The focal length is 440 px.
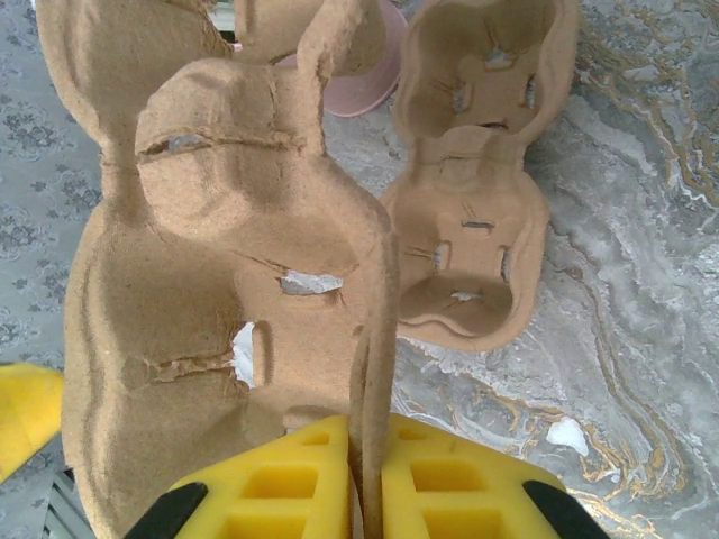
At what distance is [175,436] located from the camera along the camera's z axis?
125mm

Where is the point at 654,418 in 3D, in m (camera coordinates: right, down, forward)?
(0.150, 0.076, 0.222)

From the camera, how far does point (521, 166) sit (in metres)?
0.230

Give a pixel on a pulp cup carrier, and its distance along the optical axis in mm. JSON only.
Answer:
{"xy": [225, 291], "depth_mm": 134}

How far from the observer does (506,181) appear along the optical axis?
0.241m

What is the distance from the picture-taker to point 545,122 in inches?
8.80

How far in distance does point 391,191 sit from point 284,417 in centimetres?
17.5

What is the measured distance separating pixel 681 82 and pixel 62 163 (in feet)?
1.980

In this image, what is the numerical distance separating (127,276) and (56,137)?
51.7 cm

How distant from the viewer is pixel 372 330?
0.229 feet

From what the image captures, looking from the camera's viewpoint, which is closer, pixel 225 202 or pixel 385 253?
pixel 385 253

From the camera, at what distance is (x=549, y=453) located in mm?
247

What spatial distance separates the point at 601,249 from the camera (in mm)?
242

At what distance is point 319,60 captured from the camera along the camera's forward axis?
3.06 inches

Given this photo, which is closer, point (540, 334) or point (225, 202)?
point (225, 202)

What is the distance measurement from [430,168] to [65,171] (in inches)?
18.84

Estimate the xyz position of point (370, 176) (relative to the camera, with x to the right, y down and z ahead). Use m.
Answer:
(0.007, -0.071, 0.335)

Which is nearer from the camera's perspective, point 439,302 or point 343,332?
point 343,332
